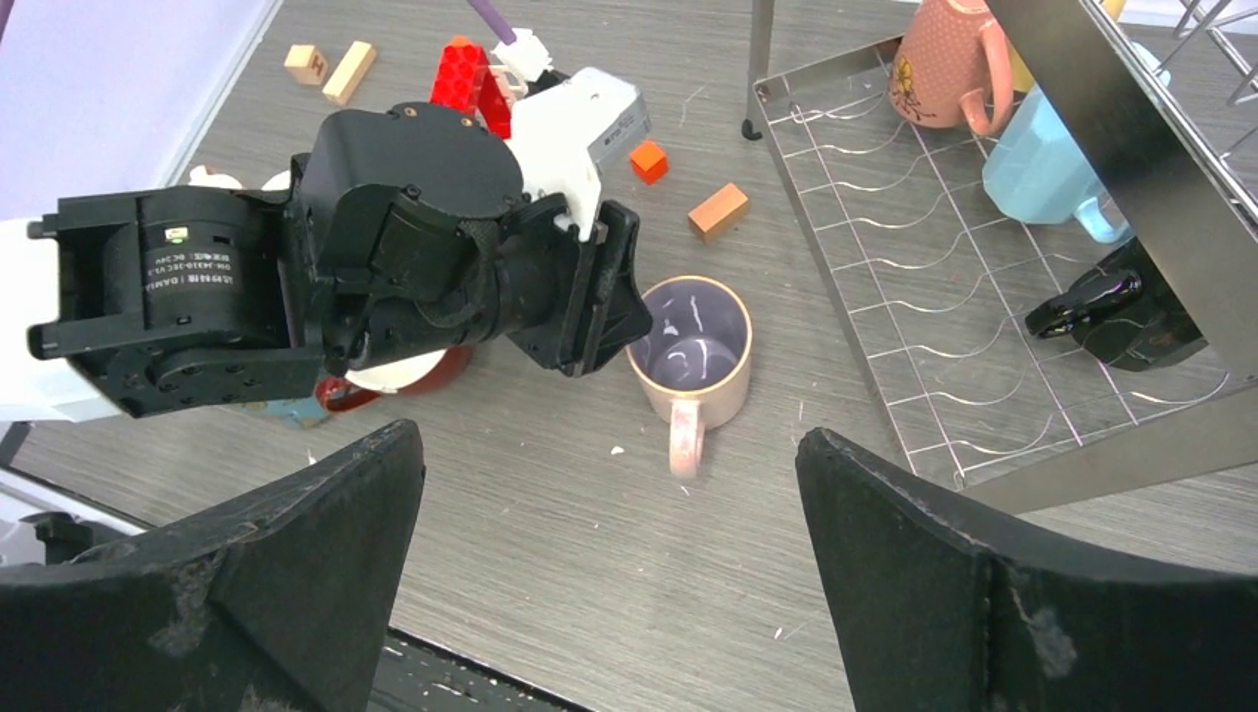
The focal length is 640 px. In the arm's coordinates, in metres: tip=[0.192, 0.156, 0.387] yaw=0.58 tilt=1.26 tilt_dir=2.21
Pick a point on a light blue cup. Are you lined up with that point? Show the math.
Light blue cup: at (1042, 184)
Going straight down, the gripper lands at: (706, 564)
Offset right in the picture ≈ 0.255 m
Offset up in the picture ≈ 0.244 m
Picture right, in the arm's axes = (cos(yaw), sin(yaw)) = (cos(0.58), sin(0.58)) = (0.836, 0.548)
Picture up, in the arm's axes = (-sin(yaw), cos(yaw)) = (-0.548, 0.836)
Move = offset right × picture right + offset up × picture up = 0.255 × (0.836, 0.548) + 0.244 × (-0.548, 0.836) = (0.079, 0.344) m
Target = tip + move = (0.192, 0.156) + (0.079, 0.344) = (0.271, 0.500) m
Length of the move = √(0.079² + 0.344²) = 0.353 m
Lined up (within 0.02 m)? 0.353 ≥ 0.02, so no
